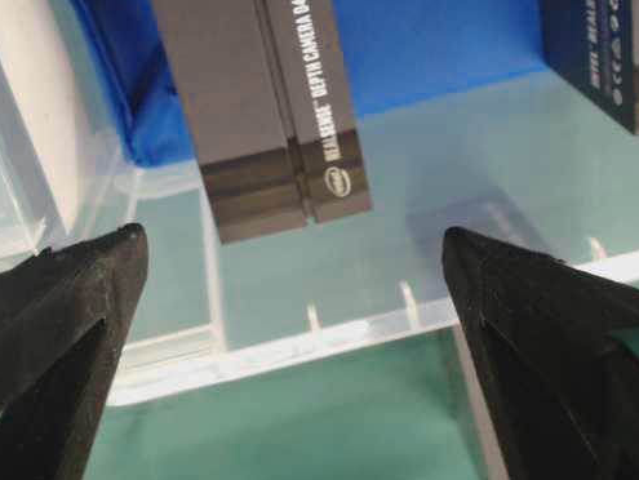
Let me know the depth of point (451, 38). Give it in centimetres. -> around 35.4 cm
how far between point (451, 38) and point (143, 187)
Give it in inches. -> around 5.9 in
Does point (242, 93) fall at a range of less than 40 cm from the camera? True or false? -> true
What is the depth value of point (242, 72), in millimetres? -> around 259 mm
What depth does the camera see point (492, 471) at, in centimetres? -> around 51.4 cm
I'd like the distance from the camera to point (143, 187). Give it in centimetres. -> around 36.3 cm
